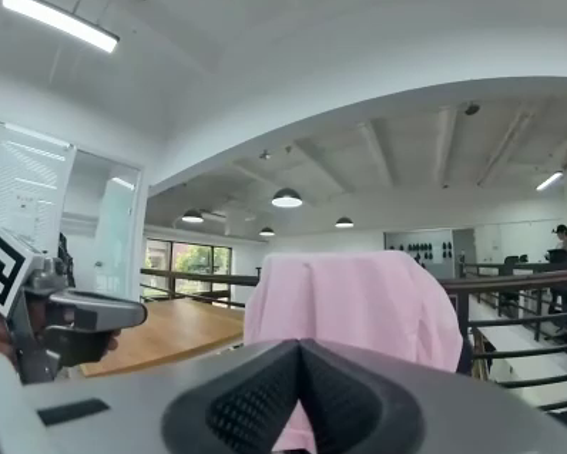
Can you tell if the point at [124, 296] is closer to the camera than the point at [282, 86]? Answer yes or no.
No.

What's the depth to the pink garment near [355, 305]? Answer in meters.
Close to 0.29 m.

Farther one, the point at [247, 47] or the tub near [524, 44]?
I don't see any tub in this image.

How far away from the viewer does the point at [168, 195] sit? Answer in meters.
Estimated at 6.07 m.

